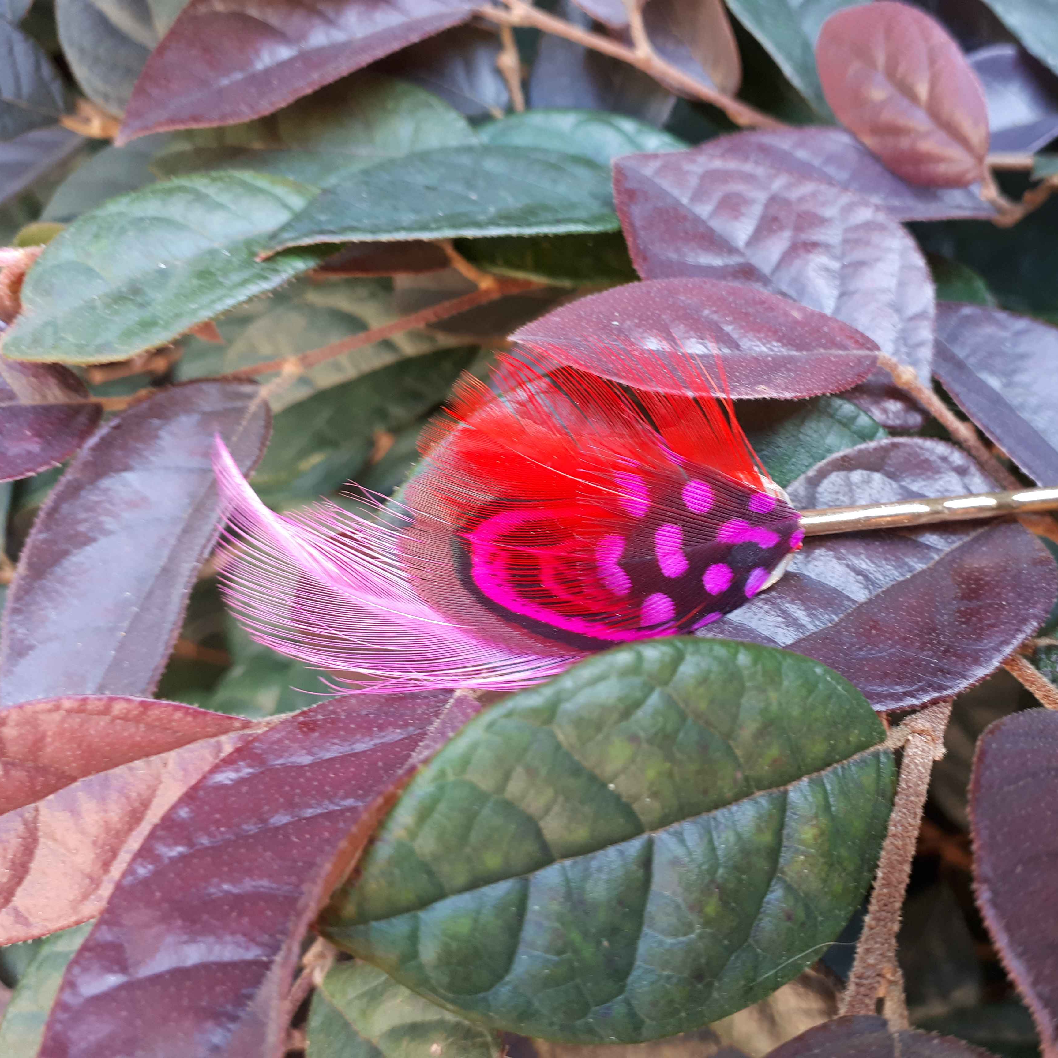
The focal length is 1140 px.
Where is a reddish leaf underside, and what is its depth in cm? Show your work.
Position in the image: (701, 333)
Edge pixels: (521, 328), (873, 353)
Span in pixels = √((873 - 521)² + (353 - 328)²) = 353 px
Physical span ≈ 3.6 cm
Depth = focal length · physical span / span in pixels = 1140 · 3.6 / 353 = 11.6 cm
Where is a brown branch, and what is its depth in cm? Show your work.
Position in the image: (894, 859)
Edge pixels: (861, 1012), (931, 707)
Span in pixels = √((931 - 861)² + (1012 - 707)²) = 313 px
Physical span ≈ 2.9 cm
Depth = focal length · physical span / span in pixels = 1140 · 2.9 / 313 = 10.6 cm
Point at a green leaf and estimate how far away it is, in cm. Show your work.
Position in the image: (629, 845)
Edge pixels: (337, 943), (887, 752)
Span in pixels = √((887 - 337)² + (943 - 752)²) = 582 px
Physical span ≈ 4.8 cm
Depth = focal length · physical span / span in pixels = 1140 · 4.8 / 582 = 9.4 cm
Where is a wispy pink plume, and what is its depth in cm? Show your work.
Position in the image: (354, 601)
Edge pixels: (224, 528), (526, 686)
Span in pixels = √((526 - 224)² + (686 - 528)²) = 341 px
Physical span ≈ 3.5 cm
Depth = focal length · physical span / span in pixels = 1140 · 3.5 / 341 = 11.7 cm
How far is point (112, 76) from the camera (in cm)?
16.6
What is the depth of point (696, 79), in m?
0.172
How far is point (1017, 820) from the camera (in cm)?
9.8
